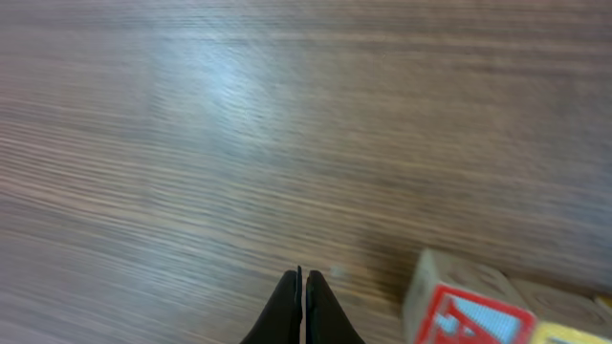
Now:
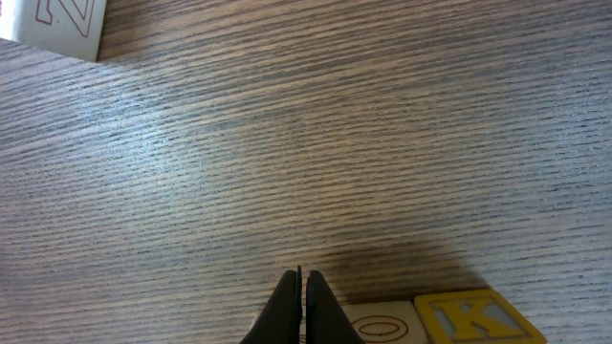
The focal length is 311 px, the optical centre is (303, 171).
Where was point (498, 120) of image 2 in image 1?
out of view
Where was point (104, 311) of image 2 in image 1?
[292, 204]
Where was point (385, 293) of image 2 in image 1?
[583, 285]
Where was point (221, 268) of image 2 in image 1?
[422, 202]
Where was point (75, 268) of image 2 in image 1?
[282, 157]
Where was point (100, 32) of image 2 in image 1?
out of view
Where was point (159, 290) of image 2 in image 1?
[352, 202]
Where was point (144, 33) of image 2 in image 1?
out of view
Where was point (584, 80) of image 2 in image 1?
out of view
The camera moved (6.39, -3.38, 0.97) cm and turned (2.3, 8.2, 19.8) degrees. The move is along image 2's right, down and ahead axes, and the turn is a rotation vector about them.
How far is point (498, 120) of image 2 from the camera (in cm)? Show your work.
In image 1: out of view, so can't triangulate
Estimated depth ≈ 10.4 cm
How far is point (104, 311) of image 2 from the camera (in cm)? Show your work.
In image 1: (292, 204)
Lens distortion: small
With the camera's turn undone = (292, 204) rotated by (-2.3, -8.2, -19.8) degrees = (262, 226)
Parallax in x = 262 − 104 = 158 px
Pixels from centre = 262 − 303 = -41 px
Depth = (focal length × move right − pixels from centre × move ahead) ÷ parallax = (311 × 6.39 − (-41) × 0.97) ÷ 158 = (1987.29 − (-39.77)) ÷ 158 = 2027.06 ÷ 158 = 12.8 cm
